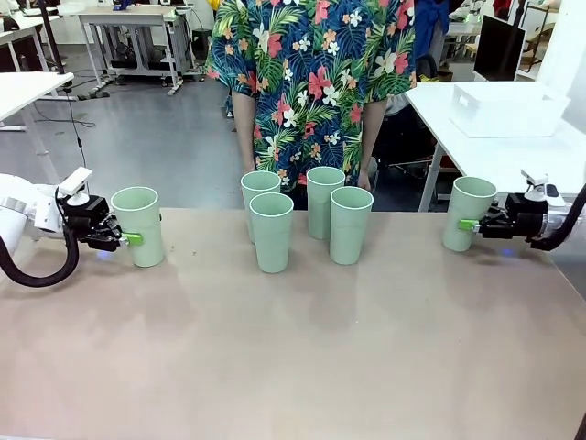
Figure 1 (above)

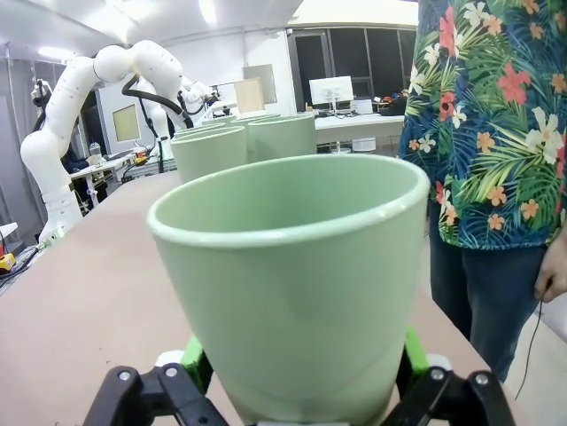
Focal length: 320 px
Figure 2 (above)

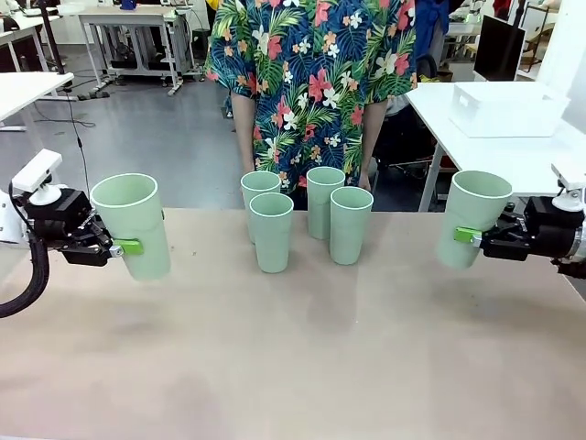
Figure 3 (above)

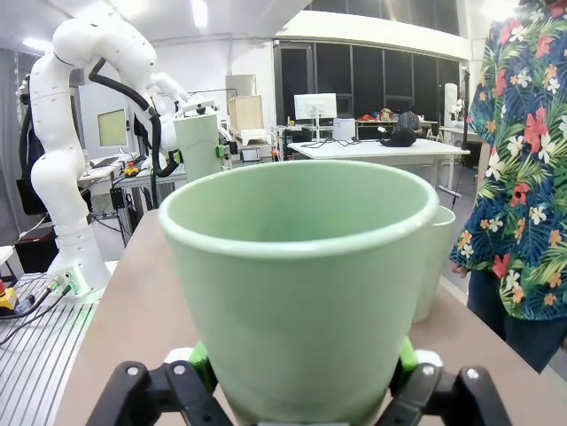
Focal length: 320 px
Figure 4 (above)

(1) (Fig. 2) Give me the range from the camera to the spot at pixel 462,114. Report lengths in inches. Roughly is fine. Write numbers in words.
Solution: Fifteen inches
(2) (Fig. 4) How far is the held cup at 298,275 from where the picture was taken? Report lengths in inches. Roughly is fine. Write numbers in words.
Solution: Two inches
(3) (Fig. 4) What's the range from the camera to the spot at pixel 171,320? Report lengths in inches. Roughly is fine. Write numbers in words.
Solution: Eighteen inches
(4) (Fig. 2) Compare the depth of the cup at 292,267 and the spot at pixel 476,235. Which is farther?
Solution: The spot at pixel 476,235
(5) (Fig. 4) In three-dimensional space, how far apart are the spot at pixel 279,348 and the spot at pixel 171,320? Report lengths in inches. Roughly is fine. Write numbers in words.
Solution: Seventeen inches
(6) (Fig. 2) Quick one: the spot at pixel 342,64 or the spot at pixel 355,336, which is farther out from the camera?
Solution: The spot at pixel 342,64
